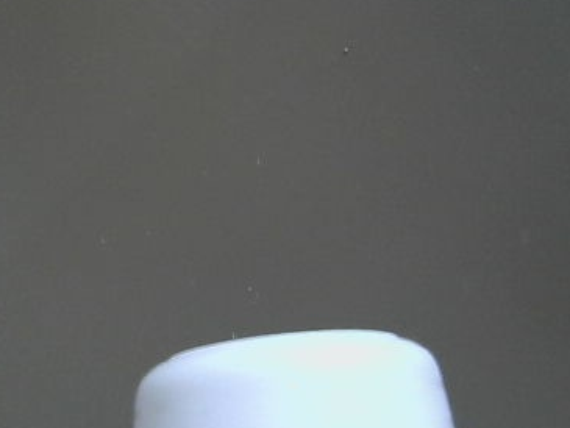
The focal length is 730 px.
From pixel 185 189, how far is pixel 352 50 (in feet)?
0.36

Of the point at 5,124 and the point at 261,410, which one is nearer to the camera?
the point at 261,410

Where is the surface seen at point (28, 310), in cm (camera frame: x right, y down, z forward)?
(-13.9, 5.2, 39.4)

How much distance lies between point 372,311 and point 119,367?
0.445ft

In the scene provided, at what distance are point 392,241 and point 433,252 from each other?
19mm

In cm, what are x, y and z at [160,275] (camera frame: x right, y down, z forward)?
(-6.5, 3.2, 37.6)

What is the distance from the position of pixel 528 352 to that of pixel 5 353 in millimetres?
270

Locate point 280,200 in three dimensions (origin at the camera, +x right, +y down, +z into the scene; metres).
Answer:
(-0.002, -0.007, 0.361)

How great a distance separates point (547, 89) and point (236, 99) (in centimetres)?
14.7

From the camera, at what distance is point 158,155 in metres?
0.38

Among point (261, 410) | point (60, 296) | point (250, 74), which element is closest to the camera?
point (261, 410)

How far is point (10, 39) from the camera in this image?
396 millimetres

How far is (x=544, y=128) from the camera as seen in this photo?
0.33 m

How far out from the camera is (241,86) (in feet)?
1.20

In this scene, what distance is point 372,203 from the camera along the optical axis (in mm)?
351

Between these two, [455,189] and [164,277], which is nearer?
[455,189]

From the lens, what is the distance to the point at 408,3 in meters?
0.34

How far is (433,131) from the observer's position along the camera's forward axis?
13.53 inches

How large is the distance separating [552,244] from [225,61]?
7.04 inches

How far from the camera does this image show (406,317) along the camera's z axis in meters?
0.35

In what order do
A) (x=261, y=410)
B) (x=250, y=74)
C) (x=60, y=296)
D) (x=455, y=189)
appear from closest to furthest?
(x=261, y=410) → (x=455, y=189) → (x=250, y=74) → (x=60, y=296)

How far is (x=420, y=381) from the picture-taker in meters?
0.13

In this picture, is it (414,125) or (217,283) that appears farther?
(217,283)
